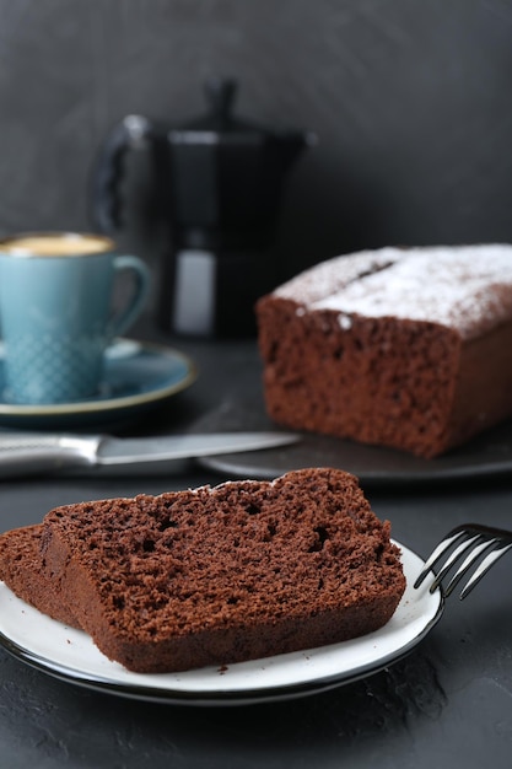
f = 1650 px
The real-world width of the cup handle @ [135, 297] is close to 2.2 centimeters.
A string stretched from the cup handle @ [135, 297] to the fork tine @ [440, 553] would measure 34.8 centimeters.
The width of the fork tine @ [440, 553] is 0.4 centimeters.
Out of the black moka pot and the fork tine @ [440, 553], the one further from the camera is the black moka pot.
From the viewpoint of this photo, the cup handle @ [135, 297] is 90.8 centimeters away.
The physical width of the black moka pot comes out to 15.1 centimeters.
